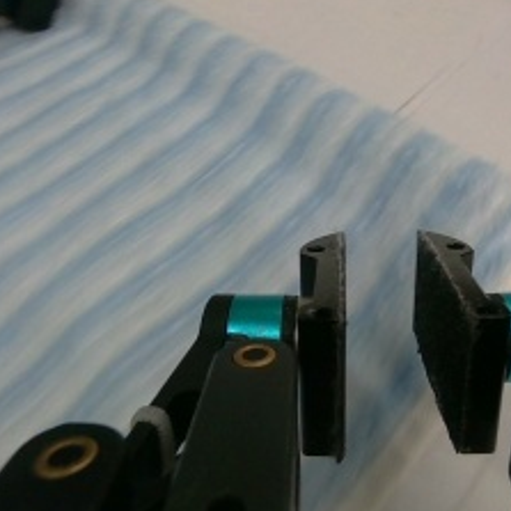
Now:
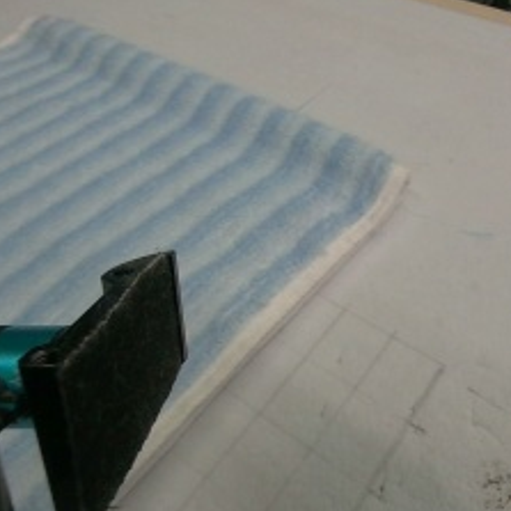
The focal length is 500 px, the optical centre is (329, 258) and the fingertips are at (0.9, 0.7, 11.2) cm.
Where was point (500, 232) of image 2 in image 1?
out of view
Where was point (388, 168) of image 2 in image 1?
out of view
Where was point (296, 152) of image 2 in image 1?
[399, 171]
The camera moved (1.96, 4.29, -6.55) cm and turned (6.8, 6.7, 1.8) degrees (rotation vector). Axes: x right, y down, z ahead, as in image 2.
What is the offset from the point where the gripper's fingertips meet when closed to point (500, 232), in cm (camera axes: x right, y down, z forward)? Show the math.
In image 1: out of view, so can't triangulate
Depth ≈ 20.7 cm
Right of the camera = (x - centre x) * depth / focal length = (500 - 329) * 20.7 / 500 = 7.1 cm
Down from the camera = (y - centre y) * depth / focal length = (232 - 258) * 20.7 / 500 = -1.1 cm
From the fingertips = (right, down, depth) - fingertips = (7.1, -1.1, 20.7) - (0.9, 0.7, 11.2) = (6.2, -1.8, 9.5) cm
If I closed now, would that point be between the fingertips? no
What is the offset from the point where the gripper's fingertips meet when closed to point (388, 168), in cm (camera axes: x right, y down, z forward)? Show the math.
In image 1: out of view, so can't triangulate
Depth ≈ 22.2 cm
Right of the camera = (x - centre x) * depth / focal length = (388 - 329) * 22.2 / 500 = 2.6 cm
Down from the camera = (y - centre y) * depth / focal length = (168 - 258) * 22.2 / 500 = -4.0 cm
From the fingertips = (right, down, depth) - fingertips = (2.6, -4.0, 22.2) - (0.9, 0.7, 11.2) = (1.7, -4.7, 11.0) cm
If I closed now, would that point be between the fingertips? no
